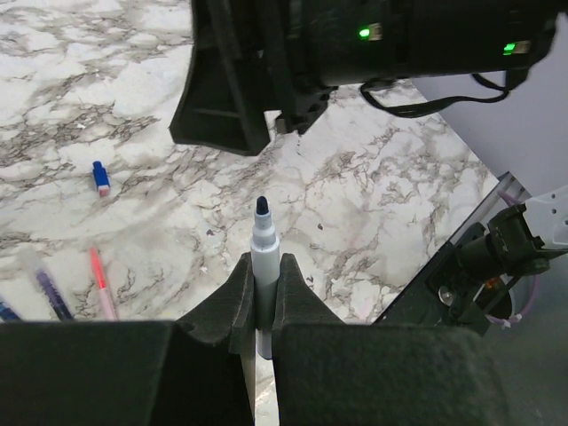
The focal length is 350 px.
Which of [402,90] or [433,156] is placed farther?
[402,90]

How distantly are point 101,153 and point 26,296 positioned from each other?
173mm

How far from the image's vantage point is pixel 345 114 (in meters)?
0.615

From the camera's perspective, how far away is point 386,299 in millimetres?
470

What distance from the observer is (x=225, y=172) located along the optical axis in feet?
1.503

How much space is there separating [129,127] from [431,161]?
52.1 centimetres

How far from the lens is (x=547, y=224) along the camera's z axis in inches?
16.30

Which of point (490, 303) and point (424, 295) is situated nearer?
point (424, 295)

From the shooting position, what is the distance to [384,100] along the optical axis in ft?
2.248

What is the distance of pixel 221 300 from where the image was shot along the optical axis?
0.092 metres

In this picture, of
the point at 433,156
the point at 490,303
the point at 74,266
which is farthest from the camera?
the point at 433,156

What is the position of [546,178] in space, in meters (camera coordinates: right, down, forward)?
(0.526, -0.078, 0.697)

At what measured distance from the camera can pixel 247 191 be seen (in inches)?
18.03

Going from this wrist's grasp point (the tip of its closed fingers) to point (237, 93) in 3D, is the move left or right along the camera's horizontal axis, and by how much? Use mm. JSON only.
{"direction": "left", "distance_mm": 19}

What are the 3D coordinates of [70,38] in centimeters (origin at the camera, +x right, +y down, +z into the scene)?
(-28.6, -23.6, 45.4)

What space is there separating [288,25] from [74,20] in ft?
1.500

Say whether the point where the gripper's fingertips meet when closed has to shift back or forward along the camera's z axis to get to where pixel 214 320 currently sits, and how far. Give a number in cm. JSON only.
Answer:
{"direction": "back", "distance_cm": 7.1}

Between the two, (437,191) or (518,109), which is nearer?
(437,191)

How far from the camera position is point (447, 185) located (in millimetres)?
642

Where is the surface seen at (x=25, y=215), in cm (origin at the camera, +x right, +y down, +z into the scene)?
(-25.9, -0.2, 34.0)

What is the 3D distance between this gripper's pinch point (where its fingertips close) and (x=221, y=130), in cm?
10.5

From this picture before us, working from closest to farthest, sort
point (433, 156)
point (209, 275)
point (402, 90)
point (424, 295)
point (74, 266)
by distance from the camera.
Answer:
point (74, 266), point (209, 275), point (424, 295), point (433, 156), point (402, 90)

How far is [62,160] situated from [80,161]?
0.017 m

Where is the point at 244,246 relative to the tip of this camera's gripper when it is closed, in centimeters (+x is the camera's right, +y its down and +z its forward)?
(-4.4, 1.6, 27.2)

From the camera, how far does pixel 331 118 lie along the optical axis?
595 millimetres

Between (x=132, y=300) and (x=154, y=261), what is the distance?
0.046 meters
